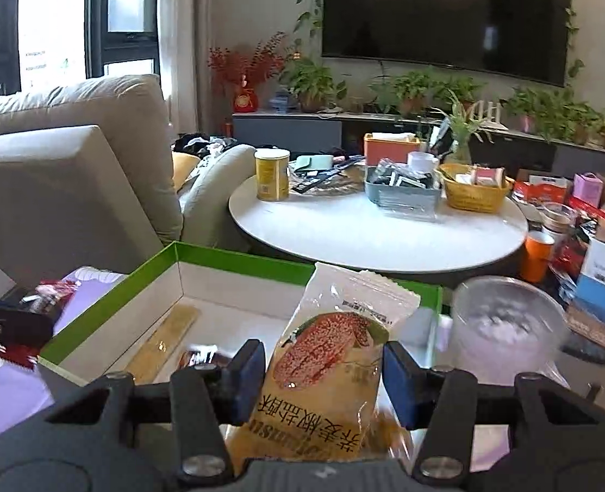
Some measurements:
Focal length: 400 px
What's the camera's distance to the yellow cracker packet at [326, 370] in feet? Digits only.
0.4

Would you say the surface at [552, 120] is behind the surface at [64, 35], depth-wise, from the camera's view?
yes

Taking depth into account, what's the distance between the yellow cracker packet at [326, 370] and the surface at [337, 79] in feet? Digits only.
7.9

